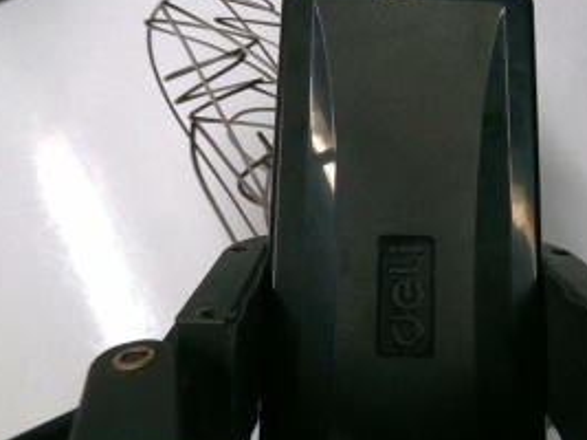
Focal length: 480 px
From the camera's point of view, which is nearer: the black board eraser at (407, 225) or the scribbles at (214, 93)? The black board eraser.
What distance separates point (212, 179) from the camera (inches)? About 5.9 in.
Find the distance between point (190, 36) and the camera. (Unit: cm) About 16.5 cm.
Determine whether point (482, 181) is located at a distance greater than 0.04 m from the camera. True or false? True.
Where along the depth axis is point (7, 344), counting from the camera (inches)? About 5.7 in.
